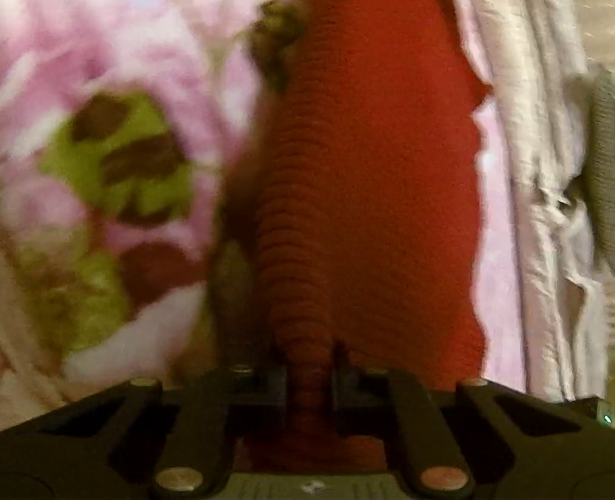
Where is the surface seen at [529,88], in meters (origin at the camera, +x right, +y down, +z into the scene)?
(0.376, -0.272, 0.676)

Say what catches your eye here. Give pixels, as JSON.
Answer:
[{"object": "red knit sweater", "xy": [369, 167]}]

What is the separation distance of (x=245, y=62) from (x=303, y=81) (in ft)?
0.10

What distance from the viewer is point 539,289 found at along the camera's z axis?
796 millimetres

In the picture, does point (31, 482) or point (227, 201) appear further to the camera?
point (227, 201)

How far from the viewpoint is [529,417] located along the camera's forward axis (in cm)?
7.8

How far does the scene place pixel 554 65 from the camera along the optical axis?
2.152 ft

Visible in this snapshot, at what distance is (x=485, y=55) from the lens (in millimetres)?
666

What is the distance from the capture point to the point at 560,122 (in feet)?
2.26

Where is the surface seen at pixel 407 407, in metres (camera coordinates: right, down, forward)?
(0.019, 0.031, 0.085)

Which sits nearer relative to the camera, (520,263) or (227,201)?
(227,201)

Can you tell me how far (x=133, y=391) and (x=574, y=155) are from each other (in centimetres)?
84.2

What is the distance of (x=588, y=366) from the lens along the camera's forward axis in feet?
3.02

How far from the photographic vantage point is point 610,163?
0.68m

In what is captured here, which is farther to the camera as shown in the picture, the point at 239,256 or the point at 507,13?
the point at 507,13

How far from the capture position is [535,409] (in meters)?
0.08

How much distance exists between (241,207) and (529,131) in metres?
0.68

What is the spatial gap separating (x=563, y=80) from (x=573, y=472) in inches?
31.51
